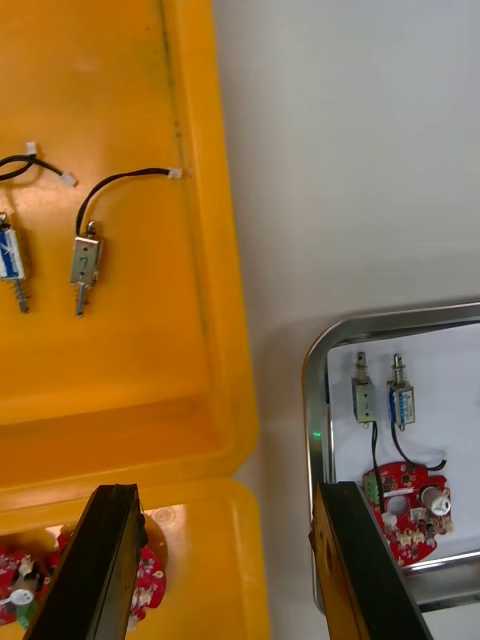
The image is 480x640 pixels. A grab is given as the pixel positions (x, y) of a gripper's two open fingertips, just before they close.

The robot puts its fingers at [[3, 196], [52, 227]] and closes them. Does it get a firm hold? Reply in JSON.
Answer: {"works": false, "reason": "misses"}

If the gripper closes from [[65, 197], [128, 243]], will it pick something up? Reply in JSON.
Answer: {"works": true}

